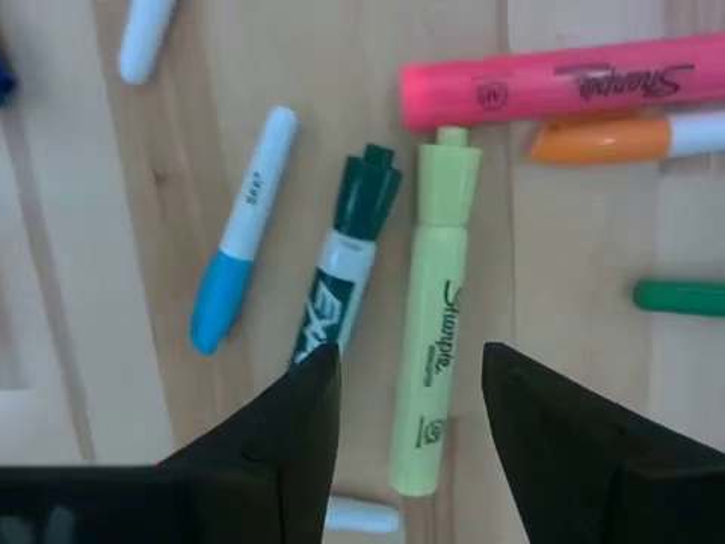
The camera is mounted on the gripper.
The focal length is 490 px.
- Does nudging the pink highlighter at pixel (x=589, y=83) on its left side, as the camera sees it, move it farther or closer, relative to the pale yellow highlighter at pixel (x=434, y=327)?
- Farther
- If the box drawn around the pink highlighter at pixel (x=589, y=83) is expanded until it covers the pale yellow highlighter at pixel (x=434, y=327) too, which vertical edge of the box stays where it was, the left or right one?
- Right
